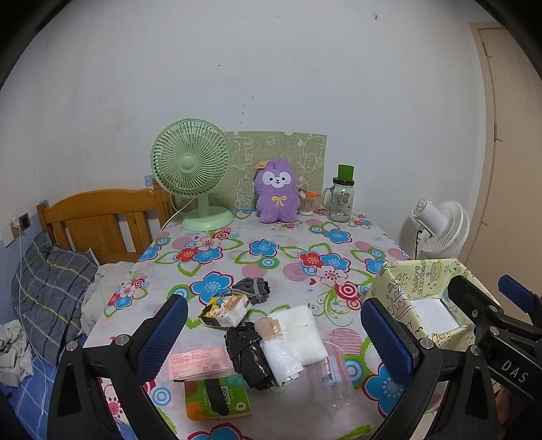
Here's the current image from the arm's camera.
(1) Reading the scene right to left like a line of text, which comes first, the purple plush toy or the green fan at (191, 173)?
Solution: the purple plush toy
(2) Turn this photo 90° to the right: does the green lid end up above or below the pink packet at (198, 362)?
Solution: below
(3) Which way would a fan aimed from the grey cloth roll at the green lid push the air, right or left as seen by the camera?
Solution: right
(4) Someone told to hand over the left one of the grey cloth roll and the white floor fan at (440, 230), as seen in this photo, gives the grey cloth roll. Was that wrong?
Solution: no
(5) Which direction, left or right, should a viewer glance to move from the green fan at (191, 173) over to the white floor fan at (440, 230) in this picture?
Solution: right
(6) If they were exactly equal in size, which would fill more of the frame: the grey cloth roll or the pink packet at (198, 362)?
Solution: the pink packet
